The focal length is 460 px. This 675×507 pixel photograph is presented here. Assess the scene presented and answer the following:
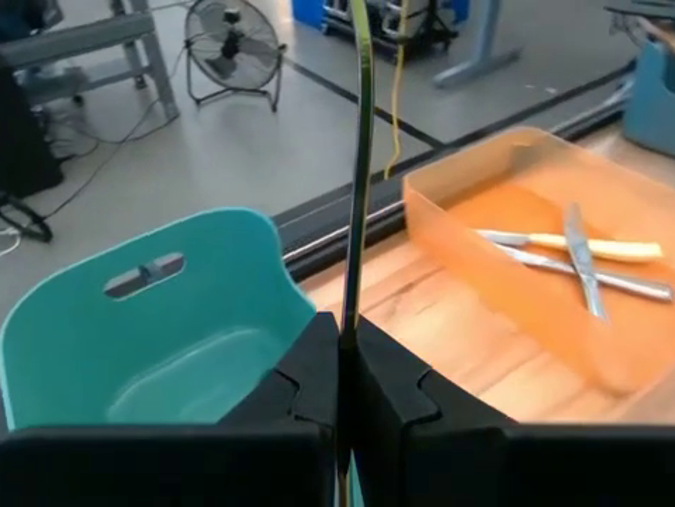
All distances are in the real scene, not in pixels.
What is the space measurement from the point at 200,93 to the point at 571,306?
275.5 cm

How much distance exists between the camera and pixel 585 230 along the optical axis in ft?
1.602

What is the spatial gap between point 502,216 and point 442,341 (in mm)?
190

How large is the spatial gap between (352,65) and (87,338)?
2.997m

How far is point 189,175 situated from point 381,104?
3.802 ft

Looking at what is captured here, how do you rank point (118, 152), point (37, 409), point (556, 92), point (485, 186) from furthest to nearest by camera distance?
1. point (556, 92)
2. point (118, 152)
3. point (485, 186)
4. point (37, 409)

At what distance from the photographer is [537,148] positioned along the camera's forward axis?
518 millimetres

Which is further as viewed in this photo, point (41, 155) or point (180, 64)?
point (180, 64)

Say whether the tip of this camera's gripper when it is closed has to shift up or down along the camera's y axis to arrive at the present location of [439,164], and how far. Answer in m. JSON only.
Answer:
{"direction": "up", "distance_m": 0.111}

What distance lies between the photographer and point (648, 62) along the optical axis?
559 millimetres

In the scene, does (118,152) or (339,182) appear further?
(118,152)

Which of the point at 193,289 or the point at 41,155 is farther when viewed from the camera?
the point at 41,155

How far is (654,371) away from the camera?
36.7cm

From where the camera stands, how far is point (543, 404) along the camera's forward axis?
0.347 metres

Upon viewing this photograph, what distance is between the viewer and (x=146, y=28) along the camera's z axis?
2334 mm

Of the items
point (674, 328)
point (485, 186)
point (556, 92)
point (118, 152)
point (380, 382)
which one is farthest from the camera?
point (556, 92)

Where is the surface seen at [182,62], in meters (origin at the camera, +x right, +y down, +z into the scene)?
(-1.012, -1.238, 2.876)

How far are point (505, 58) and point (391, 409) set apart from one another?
332.4cm

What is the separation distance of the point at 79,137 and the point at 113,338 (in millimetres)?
2509

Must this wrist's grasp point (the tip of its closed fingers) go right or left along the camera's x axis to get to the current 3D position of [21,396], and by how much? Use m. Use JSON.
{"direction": "left", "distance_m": 0.172}

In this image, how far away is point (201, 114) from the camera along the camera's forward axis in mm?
2566

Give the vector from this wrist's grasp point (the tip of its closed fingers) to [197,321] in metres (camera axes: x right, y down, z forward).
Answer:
(-0.115, 0.036, 0.252)

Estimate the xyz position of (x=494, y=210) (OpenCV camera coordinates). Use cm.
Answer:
(17.0, -4.7, 51.6)

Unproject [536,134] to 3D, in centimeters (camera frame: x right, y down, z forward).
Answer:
(21.4, -12.9, 51.3)

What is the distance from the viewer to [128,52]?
8.221 ft

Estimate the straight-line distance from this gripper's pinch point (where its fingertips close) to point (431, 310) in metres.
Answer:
0.315

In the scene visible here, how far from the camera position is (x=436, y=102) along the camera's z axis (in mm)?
2609
